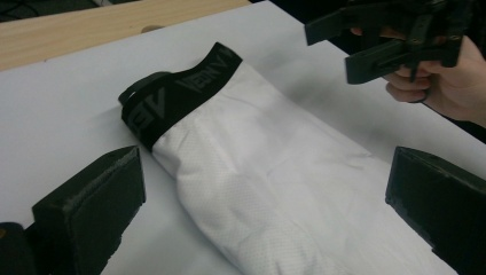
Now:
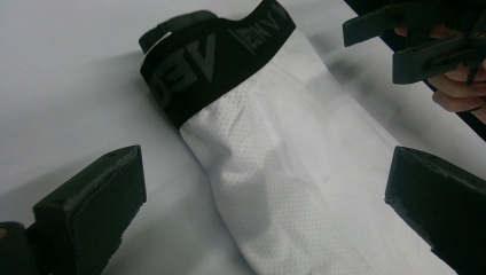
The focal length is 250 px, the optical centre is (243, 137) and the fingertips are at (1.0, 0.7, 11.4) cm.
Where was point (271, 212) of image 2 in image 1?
[219, 199]
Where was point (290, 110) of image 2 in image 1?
[237, 126]
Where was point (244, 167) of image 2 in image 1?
[192, 170]
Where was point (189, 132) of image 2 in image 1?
[157, 153]
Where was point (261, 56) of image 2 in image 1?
[208, 92]
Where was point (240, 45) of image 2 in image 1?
[185, 89]
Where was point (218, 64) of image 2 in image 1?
[167, 106]
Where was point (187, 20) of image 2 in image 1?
[145, 82]
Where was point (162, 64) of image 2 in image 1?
[131, 113]
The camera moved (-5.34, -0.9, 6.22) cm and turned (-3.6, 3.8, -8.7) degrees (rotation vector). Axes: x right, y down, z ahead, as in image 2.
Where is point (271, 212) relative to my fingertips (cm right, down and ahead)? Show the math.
In image 1: (219, 199)
Lens distortion: small
Without the rotation = (219, 199) rotated by (3.6, -3.8, 8.7) degrees = (195, 178)
Disparity in x = 195 - 271 = -76 px
Pixels from centre = 195 - 243 = -48 px
Depth = (focal length * move right - pixels from centre * move ahead) / disparity = (250 * (-5.34) - (-48) * 6.22) / (-76) = (-1335 - (-298.56)) / (-76) = -1036.44 / (-76) = 13.6 cm
Right of the camera = (x - centre x) * depth / focal length = (271 - 243) * 13.6 / 250 = 1.5 cm
Down from the camera = (y - centre y) * depth / focal length = (212 - 137) * 13.6 / 250 = 4.1 cm
Offset = (right, down, depth) - fingertips = (1.5, 4.1, 13.6) - (1.0, 0.7, 11.4) = (0.5, 3.4, 2.2) cm
Between the fingers? no
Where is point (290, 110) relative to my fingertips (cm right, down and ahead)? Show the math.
In image 1: (237, 126)
Lens distortion: small
Without the rotation = (237, 126) rotated by (3.6, -3.8, 8.7) degrees = (223, 108)
Disparity in x = 223 - 290 = -67 px
Pixels from centre = 223 - 243 = -20 px
Depth = (focal length * move right - pixels from centre * move ahead) / disparity = (250 * (-5.34) - (-20) * 6.22) / (-67) = (-1335 - (-124.4)) / (-67) = -1210.6 / (-67) = 18.1 cm
Right of the camera = (x - centre x) * depth / focal length = (290 - 243) * 18.1 / 250 = 3.4 cm
Down from the camera = (y - centre y) * depth / focal length = (110 - 137) * 18.1 / 250 = -2.0 cm
Offset = (right, down, depth) - fingertips = (3.4, -2.0, 18.1) - (1.0, 0.7, 11.4) = (2.4, -2.7, 6.7) cm
Between the fingers? no
